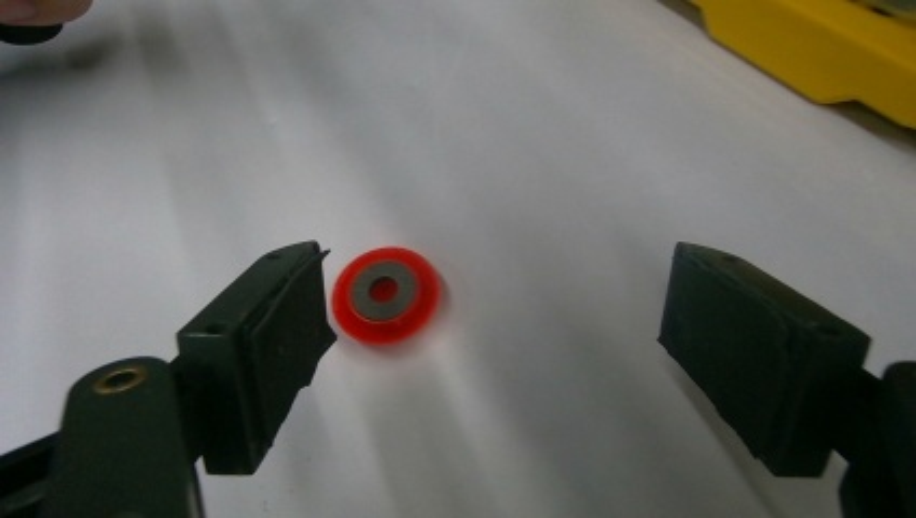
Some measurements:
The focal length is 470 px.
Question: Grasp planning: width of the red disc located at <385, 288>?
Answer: 2.8 cm.

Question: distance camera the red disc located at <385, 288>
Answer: 12.7 cm.

